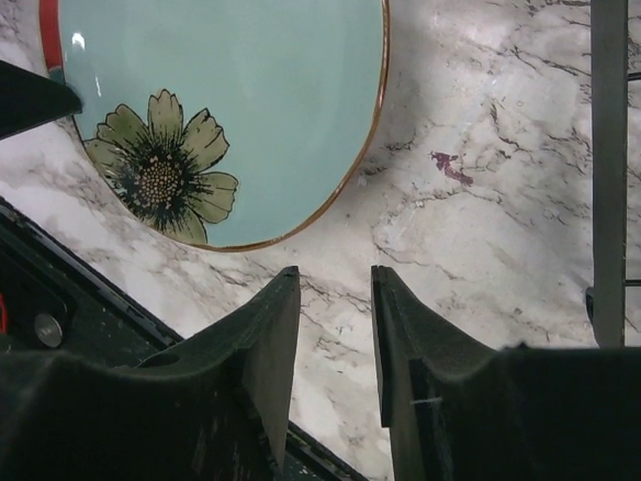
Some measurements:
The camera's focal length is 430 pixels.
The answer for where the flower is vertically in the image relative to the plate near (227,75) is down.
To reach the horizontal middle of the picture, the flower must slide right.
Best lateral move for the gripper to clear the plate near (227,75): right.
